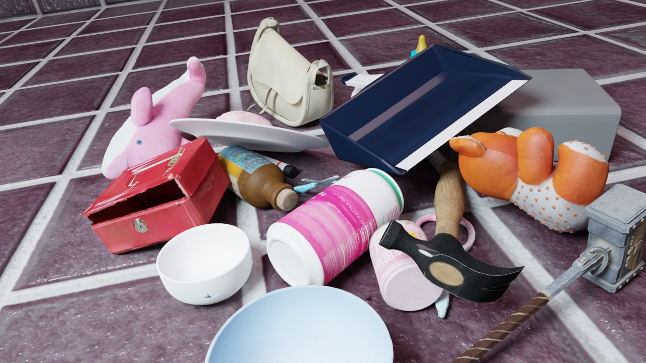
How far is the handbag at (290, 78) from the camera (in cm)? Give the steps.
Edge pixels: (277, 21), (278, 120)
Actual size across the line of sight: about 19.0 cm
Size in the image = sqrt((278 - 277)^2 + (120 - 21)^2) = 99 px
Focal length: about 460 px
Depth = focal length * actual size / size in the image = 460 * 19.0 / 99 = 88.3 cm
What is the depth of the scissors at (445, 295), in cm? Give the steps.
Edge pixels: (421, 216), (444, 317)
Actual size across the line of sight: about 11.9 cm
Size in the image = sqrt((444 - 421)^2 + (317 - 216)^2) = 104 px
Depth = focal length * actual size / size in the image = 460 * 11.9 / 104 = 52.6 cm
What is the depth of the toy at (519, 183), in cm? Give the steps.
Edge pixels: (451, 138), (592, 201)
Actual size across the line of sight: about 18.4 cm
Size in the image = sqrt((592 - 451)^2 + (201 - 138)^2) = 154 px
Depth = focal length * actual size / size in the image = 460 * 18.4 / 154 = 55.0 cm
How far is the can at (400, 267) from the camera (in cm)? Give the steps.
Edge pixels: (388, 223), (415, 311)
Actual size across the line of sight: about 9.8 cm
Size in the image = sqrt((415 - 388)^2 + (311 - 223)^2) = 92 px
Depth = focal length * actual size / size in the image = 460 * 9.8 / 92 = 49.0 cm
